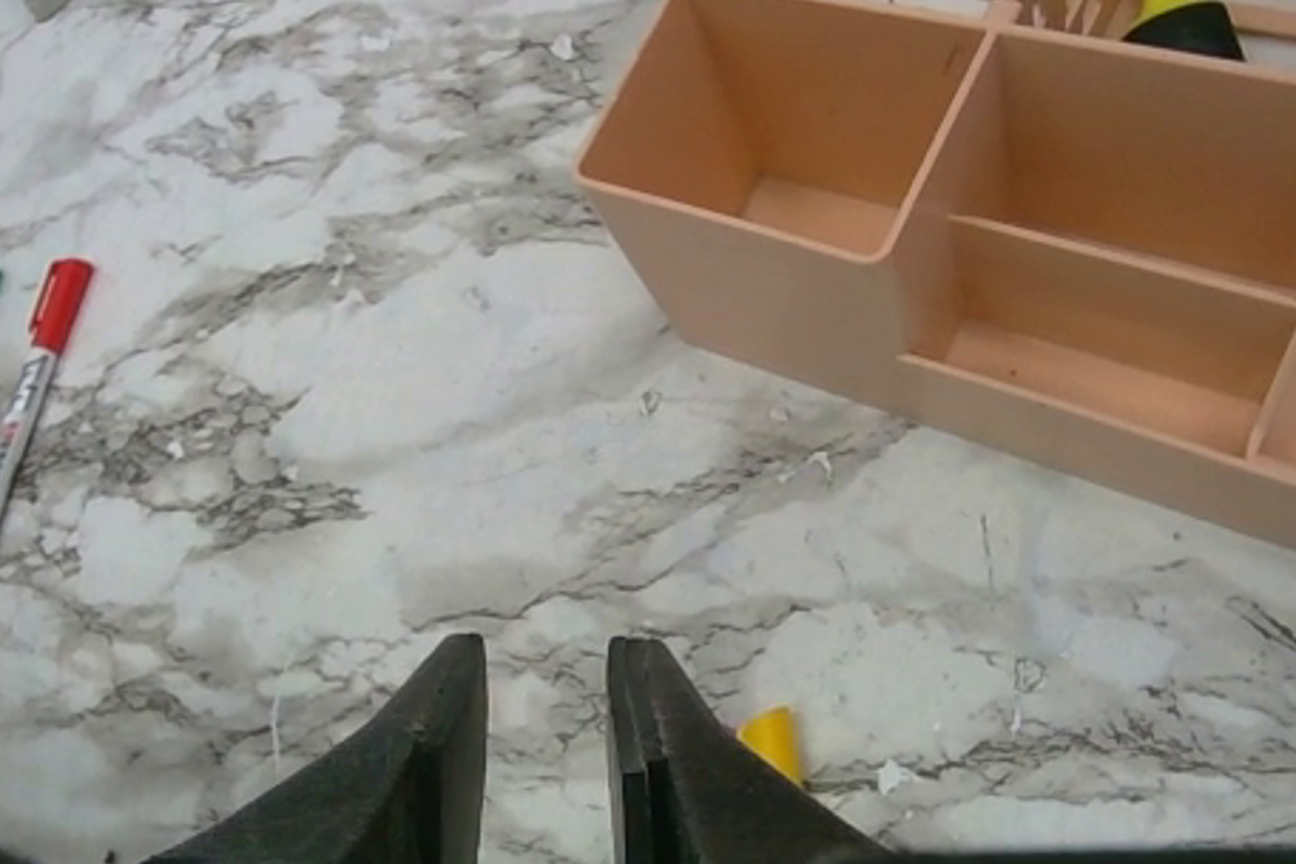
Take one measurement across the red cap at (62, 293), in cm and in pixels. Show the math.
Physical size: about 3.9 cm
Edges: (42, 348), (75, 260)
Size in the image = sqrt((75 - 42)^2 + (348 - 260)^2) = 94 px
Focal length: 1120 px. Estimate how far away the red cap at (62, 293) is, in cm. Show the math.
Depth = focal length * physical size / size in the image = 1120 * 3.9 / 94 = 46.5 cm
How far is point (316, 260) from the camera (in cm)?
41.8
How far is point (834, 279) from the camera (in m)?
0.26
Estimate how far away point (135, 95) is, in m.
0.49
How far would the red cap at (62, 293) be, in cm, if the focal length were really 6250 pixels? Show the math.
Depth = focal length * physical size / size in the image = 6250 * 3.9 / 94 = 259.3 cm
